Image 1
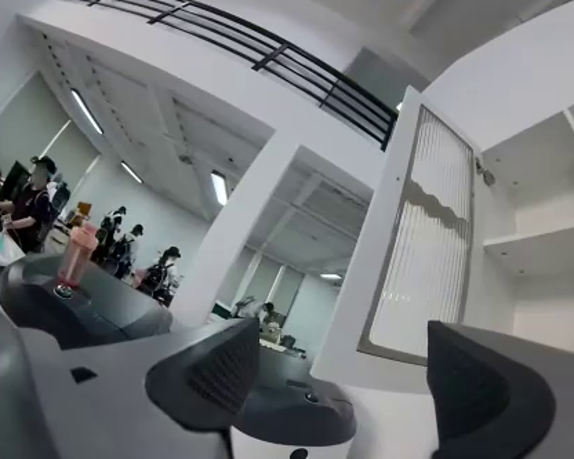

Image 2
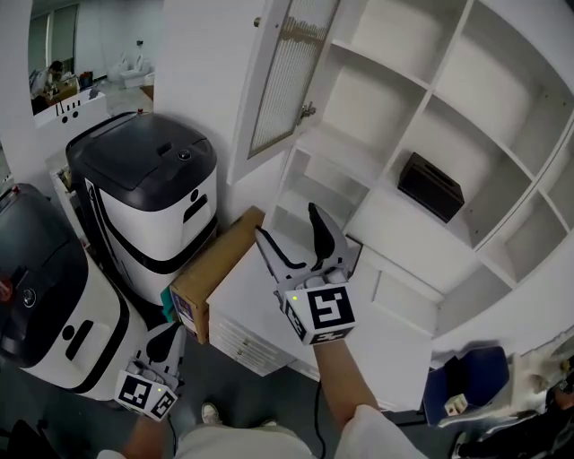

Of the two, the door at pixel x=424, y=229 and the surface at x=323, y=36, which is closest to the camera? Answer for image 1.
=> door at pixel x=424, y=229
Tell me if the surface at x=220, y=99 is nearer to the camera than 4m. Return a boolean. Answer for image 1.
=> true
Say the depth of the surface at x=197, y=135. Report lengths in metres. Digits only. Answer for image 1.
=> 2.61
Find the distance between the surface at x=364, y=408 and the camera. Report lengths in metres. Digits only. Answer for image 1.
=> 0.70
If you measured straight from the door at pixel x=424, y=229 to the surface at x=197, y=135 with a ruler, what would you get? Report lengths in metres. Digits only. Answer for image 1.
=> 2.97
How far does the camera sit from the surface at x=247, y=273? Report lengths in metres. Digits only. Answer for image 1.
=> 6.65
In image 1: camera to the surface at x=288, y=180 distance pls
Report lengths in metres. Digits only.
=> 2.36
